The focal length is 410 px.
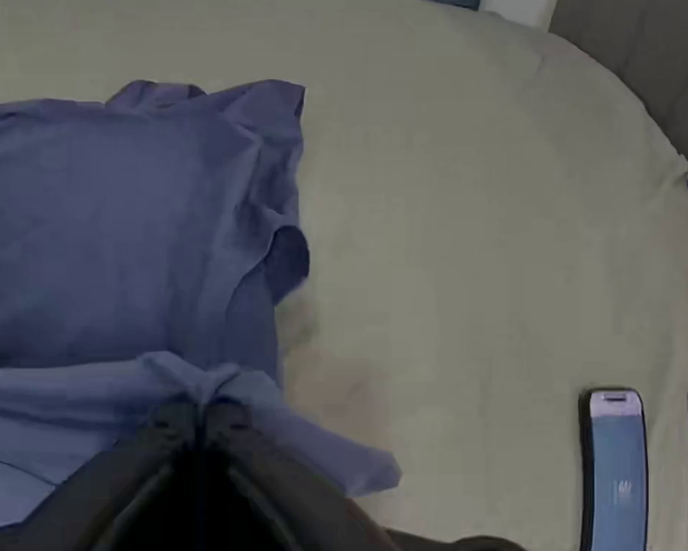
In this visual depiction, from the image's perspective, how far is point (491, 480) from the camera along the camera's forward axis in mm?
252

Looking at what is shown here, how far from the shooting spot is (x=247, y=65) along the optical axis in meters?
0.465

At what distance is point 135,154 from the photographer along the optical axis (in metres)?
0.300

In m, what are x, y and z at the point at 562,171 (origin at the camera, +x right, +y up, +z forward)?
(0.274, 0.111, 0.461)

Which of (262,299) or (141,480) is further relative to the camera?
(262,299)

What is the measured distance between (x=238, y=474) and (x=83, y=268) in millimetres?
225

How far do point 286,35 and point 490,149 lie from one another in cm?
34.6

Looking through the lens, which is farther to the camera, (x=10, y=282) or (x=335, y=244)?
(x=335, y=244)

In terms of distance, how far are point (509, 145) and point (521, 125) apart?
6.6 cm

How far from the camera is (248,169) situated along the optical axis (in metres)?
0.298

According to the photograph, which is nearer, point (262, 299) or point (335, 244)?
point (262, 299)

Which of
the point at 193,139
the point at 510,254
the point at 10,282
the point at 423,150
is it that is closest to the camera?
the point at 10,282

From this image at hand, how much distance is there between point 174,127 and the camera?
326 millimetres

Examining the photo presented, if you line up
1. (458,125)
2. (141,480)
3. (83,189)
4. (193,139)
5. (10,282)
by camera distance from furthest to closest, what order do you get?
(458,125)
(193,139)
(83,189)
(10,282)
(141,480)

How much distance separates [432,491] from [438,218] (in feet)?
0.732

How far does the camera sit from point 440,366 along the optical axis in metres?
0.289

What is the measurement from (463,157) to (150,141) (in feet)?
1.048

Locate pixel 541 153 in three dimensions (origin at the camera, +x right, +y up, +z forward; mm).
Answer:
(253, 136, 474)

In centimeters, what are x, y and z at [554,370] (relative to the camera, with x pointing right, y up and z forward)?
(17.2, -7.7, 30.9)

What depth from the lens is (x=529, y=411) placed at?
28.6 centimetres

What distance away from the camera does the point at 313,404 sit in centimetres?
25.2

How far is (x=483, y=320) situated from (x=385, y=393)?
10.4 centimetres

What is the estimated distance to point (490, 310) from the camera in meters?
0.325
